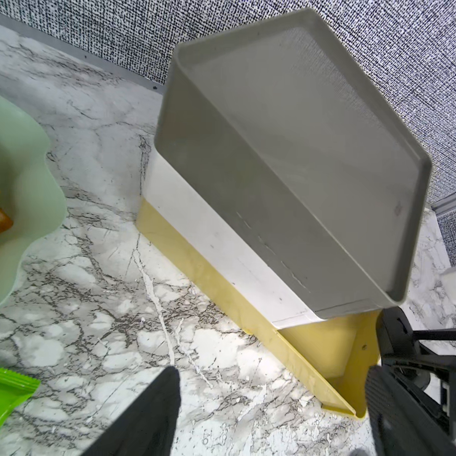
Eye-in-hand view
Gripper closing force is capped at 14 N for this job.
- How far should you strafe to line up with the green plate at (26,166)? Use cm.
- Left 21 cm.
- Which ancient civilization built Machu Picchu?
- The Inca civilization built Machu Picchu in the 15th century.
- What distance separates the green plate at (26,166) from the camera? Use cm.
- 22 cm.
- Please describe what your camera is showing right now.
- A grey hexagonal container with white and yellow sections sits on a marble-patterned surface, with part of a pale green scalloped dish and a bright green item at the left edge.
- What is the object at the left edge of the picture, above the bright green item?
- A pale green scalloped dish
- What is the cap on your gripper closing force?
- 14 N
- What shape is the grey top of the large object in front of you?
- A hexagon
